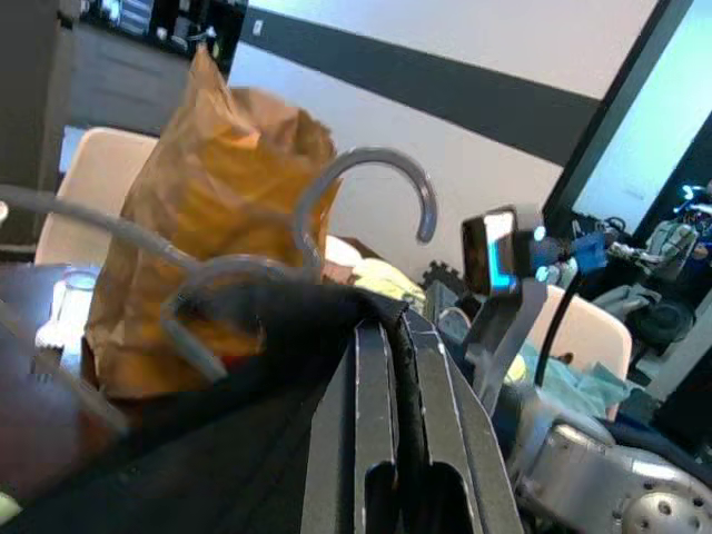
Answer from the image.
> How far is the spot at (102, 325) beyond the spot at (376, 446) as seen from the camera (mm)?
304 millimetres.
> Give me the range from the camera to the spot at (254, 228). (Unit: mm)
310 millimetres.
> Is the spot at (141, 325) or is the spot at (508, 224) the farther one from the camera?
The spot at (141, 325).
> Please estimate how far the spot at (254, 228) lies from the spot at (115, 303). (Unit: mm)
144 millimetres.
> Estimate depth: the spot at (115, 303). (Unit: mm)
359 millimetres.
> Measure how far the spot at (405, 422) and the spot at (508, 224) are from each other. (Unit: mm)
164 millimetres.
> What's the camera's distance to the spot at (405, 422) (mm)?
74 millimetres.
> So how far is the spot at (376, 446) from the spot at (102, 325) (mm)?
372 millimetres.
